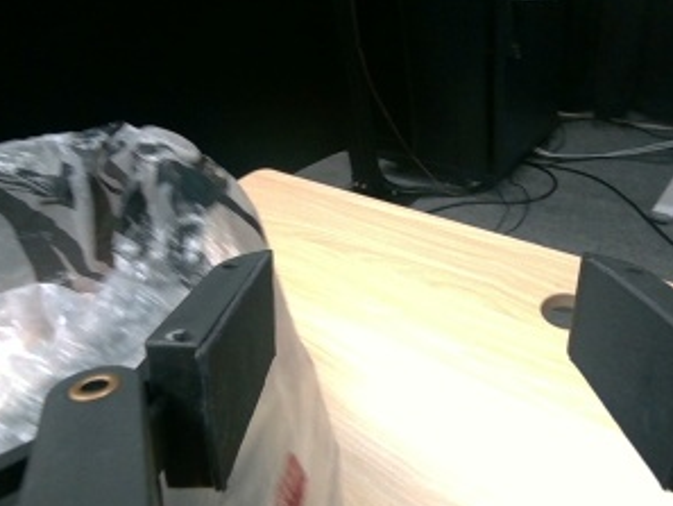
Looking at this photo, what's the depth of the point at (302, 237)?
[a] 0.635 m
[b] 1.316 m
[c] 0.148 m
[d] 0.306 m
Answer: [a] 0.635 m
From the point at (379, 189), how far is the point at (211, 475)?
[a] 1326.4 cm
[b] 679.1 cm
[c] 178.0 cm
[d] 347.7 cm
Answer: [c] 178.0 cm
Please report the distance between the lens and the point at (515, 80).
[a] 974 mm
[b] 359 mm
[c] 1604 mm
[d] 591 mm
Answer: [c] 1604 mm
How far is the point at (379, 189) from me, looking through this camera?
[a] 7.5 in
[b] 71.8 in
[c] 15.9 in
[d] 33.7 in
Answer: [b] 71.8 in
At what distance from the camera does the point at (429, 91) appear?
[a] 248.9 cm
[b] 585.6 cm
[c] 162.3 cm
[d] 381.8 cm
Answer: [c] 162.3 cm
